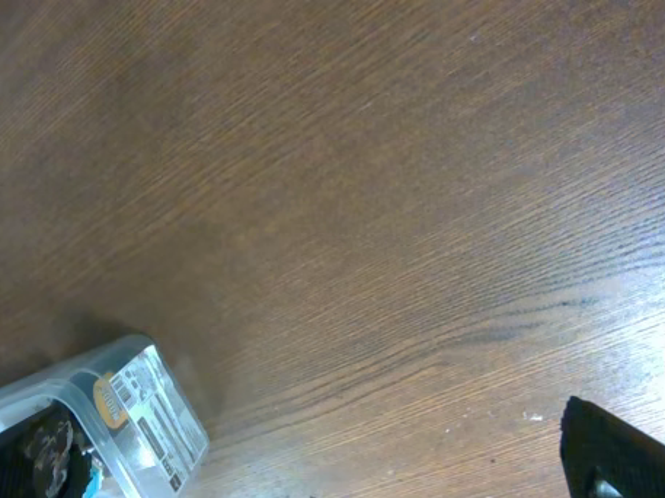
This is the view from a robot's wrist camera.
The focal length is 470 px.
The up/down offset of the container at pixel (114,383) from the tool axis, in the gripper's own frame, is 119 millimeters down.
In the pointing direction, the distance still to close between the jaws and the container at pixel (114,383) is 161 millimeters.
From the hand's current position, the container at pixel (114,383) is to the left.
